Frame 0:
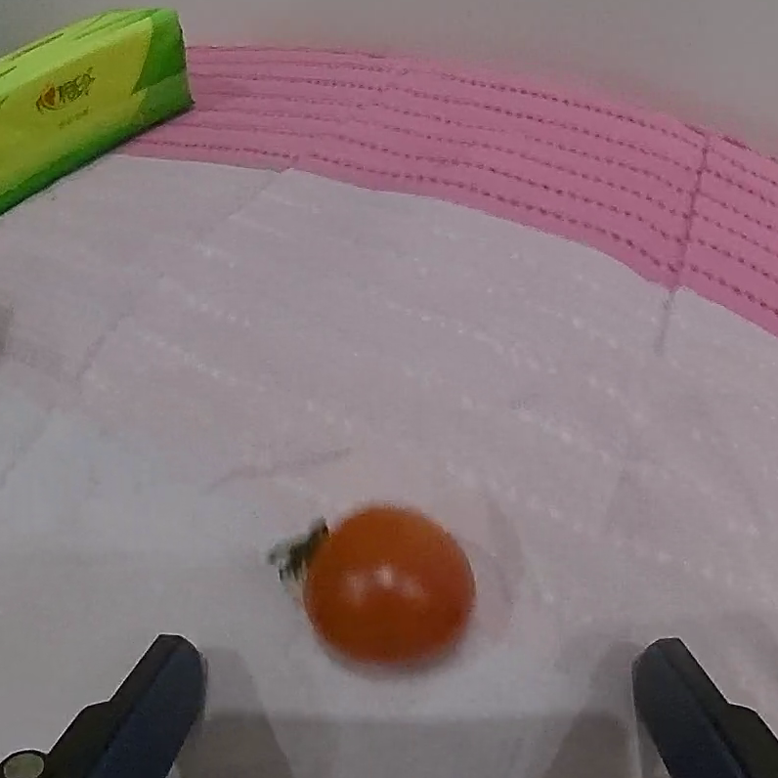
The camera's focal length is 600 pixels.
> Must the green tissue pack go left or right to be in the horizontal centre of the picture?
Right.
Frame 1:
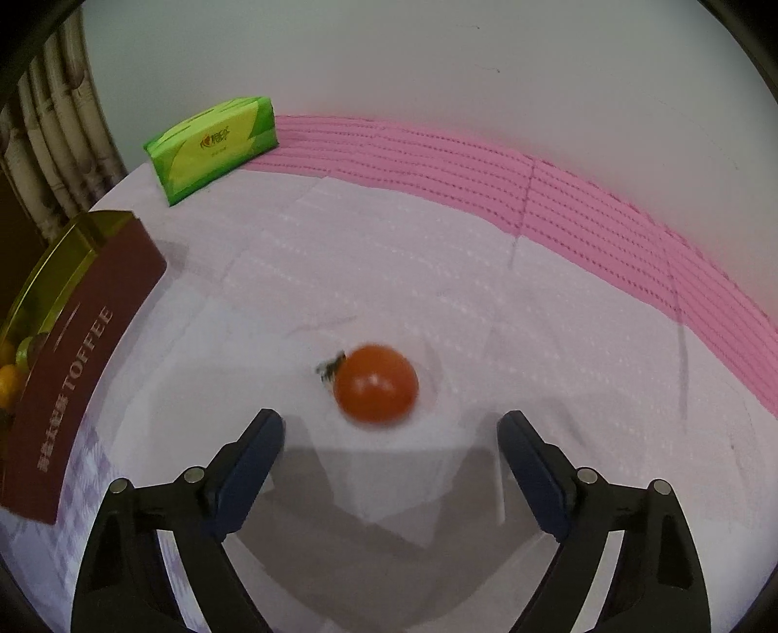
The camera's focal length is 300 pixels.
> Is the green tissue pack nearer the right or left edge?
Left.
